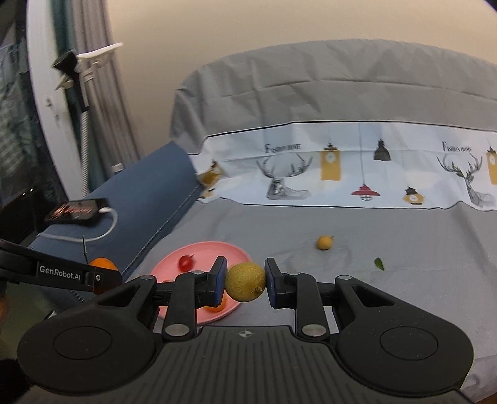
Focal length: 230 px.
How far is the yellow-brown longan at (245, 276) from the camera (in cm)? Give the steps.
Real size ~ 2.3 cm
Edge pixels: (245, 261), (245, 302)
Size in the image = 302 - 261 = 41 px
Depth = focal length * real size / size in the image = 230 * 2.3 / 41 = 12.9 cm
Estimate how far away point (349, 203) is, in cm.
55.7
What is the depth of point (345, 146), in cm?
65.2
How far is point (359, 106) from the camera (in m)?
0.600
